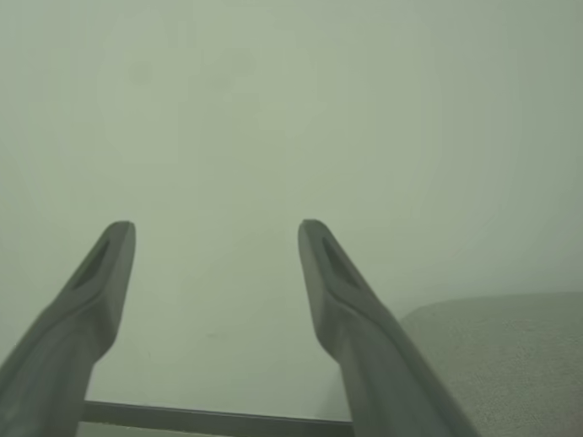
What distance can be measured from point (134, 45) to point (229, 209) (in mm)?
255

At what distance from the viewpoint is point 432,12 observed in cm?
48.5

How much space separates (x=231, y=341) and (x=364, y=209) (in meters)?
0.30

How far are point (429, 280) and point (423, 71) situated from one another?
275mm

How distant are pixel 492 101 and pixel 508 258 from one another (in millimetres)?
205

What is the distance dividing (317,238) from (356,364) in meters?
0.04

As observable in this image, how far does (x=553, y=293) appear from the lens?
1.924ft

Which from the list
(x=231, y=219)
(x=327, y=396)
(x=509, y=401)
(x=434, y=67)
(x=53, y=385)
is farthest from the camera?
(x=327, y=396)

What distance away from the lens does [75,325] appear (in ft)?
0.24

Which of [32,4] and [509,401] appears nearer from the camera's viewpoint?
[509,401]

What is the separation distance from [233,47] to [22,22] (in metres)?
0.30

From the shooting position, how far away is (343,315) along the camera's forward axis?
8.4 centimetres

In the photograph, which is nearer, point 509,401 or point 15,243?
point 509,401

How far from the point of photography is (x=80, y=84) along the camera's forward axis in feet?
1.78

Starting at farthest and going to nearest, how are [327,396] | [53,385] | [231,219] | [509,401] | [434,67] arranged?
[327,396] > [231,219] > [434,67] > [509,401] > [53,385]

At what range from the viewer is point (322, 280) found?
9.2 centimetres

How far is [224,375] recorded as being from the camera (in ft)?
2.29

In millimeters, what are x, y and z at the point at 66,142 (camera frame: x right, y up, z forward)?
(-336, 114, 575)

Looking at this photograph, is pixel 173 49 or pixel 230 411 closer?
pixel 173 49

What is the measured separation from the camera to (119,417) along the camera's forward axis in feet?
2.47

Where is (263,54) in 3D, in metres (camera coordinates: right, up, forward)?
(-0.036, 0.205, 0.514)

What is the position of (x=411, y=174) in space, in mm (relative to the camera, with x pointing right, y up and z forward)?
(149, 56, 550)

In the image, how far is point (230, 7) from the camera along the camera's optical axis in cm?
49.8
